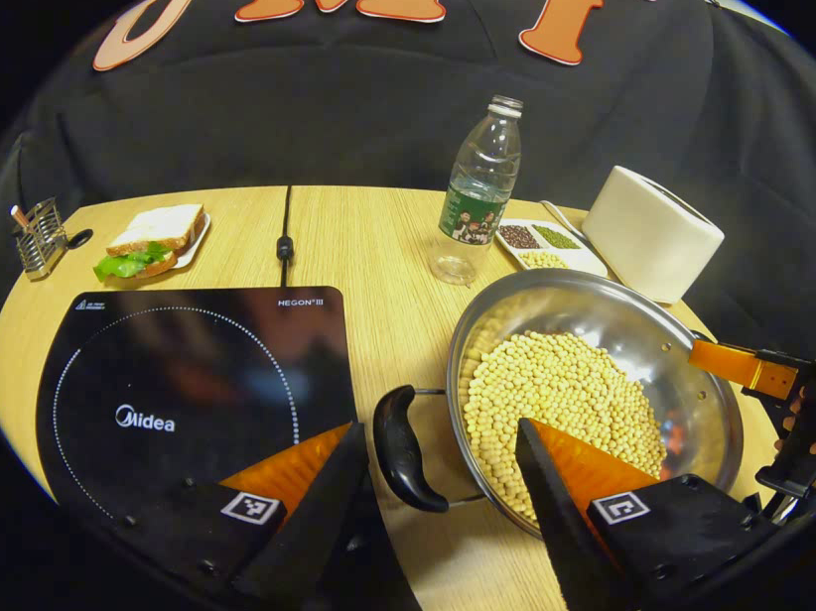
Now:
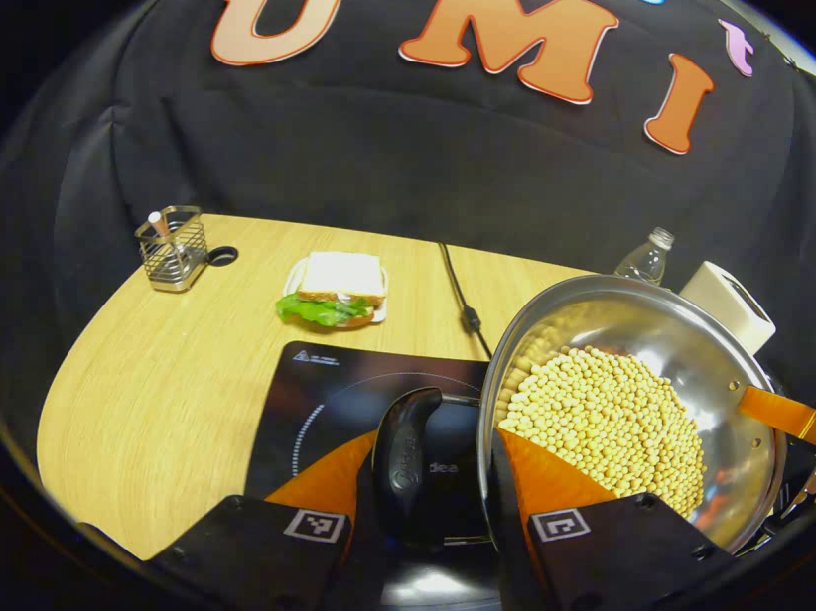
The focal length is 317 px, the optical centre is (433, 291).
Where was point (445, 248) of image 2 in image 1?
[293, 188]
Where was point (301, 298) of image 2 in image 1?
[110, 255]
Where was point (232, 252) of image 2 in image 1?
[89, 233]
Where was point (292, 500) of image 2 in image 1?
on the gripper
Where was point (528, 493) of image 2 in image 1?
on the gripper
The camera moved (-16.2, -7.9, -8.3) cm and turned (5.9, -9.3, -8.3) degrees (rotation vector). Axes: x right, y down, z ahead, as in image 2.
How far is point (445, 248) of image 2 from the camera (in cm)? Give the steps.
Match in image 1: (293, 188)
Lens distortion: too large to triangulate
Depth by eye: about 58.6 cm
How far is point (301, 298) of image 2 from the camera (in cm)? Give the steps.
Match in image 1: (110, 255)
Lens distortion: too large to triangulate
Depth by eye: about 35.4 cm
